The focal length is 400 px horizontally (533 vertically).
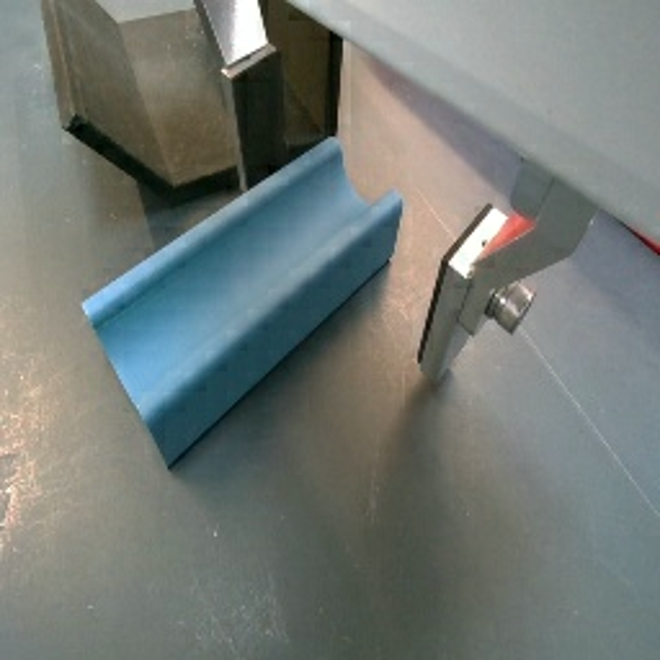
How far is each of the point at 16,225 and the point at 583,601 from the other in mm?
215

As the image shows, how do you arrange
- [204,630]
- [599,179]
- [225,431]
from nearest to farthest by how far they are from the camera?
[599,179] < [204,630] < [225,431]

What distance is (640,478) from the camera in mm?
123

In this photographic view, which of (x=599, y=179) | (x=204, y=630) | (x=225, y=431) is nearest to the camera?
(x=599, y=179)

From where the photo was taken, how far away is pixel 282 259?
0.455 ft

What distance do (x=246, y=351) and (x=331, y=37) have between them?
4.12 inches

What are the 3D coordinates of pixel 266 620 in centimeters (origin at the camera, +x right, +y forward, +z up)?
(-1.4, 10.0, -5.4)

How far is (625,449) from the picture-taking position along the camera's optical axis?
12.7 centimetres

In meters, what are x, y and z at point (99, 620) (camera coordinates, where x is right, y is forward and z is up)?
(-0.055, 0.098, -0.054)

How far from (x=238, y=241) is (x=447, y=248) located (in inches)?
3.34

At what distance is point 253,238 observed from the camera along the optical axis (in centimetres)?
13.8

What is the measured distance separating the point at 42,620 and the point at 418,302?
0.432 ft

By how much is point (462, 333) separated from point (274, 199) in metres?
0.072

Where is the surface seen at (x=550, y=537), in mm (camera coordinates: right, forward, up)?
(65, 113, -44)

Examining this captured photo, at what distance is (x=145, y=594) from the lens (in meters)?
0.101

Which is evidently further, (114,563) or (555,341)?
(555,341)

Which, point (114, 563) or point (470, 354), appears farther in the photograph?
point (470, 354)

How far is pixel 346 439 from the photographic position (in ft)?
0.406

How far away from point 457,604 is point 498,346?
0.226ft

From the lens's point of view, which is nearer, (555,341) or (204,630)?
(204,630)

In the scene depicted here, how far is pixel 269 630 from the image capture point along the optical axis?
9.9 centimetres

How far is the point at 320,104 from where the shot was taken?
179 mm

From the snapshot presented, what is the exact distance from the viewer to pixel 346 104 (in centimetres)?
21.1
